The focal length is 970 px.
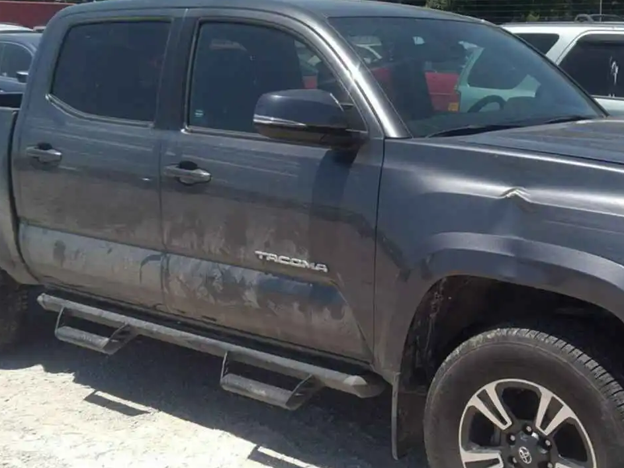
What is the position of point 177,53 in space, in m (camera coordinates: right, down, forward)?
(-0.60, -0.82, 4.56)

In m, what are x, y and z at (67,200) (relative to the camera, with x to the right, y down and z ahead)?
(-1.19, -0.16, 4.95)

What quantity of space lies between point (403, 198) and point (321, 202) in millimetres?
393

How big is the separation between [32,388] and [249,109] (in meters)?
2.15

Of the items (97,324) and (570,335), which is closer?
(570,335)

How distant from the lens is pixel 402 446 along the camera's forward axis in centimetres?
373

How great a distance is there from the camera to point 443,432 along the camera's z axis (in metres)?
3.50

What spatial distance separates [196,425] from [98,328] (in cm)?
138

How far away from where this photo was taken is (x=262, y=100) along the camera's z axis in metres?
3.66

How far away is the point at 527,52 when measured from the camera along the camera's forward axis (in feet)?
15.8

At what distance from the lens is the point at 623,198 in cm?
304

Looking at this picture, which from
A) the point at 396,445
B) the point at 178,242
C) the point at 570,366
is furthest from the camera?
the point at 178,242

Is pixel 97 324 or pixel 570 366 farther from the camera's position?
pixel 97 324

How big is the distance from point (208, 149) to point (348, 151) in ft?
2.57

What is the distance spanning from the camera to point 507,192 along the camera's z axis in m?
3.29

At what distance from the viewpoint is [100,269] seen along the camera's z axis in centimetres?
483

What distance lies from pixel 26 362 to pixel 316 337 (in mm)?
2562

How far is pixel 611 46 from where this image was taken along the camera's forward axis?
789 cm

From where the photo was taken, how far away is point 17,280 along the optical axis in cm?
547

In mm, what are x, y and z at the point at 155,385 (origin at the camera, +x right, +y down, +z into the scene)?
(-837, 823, 5393)

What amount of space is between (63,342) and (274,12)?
2.93 m

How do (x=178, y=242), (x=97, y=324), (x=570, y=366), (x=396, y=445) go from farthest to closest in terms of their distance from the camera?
1. (x=97, y=324)
2. (x=178, y=242)
3. (x=396, y=445)
4. (x=570, y=366)

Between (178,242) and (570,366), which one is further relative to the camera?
(178,242)
